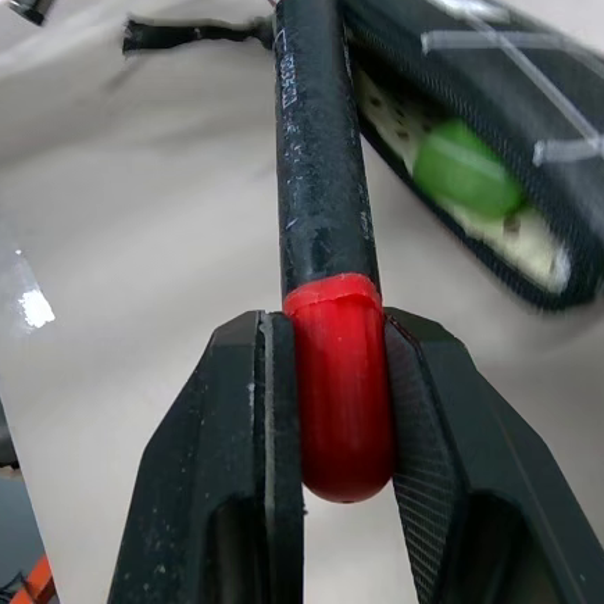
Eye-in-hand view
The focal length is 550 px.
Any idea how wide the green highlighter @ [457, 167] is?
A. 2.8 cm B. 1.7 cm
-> B.
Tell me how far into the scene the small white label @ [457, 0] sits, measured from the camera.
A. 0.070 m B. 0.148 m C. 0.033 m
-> B.
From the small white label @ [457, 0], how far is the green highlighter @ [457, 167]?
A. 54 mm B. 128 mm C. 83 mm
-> A.
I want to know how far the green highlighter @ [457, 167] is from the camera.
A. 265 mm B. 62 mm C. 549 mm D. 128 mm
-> D.
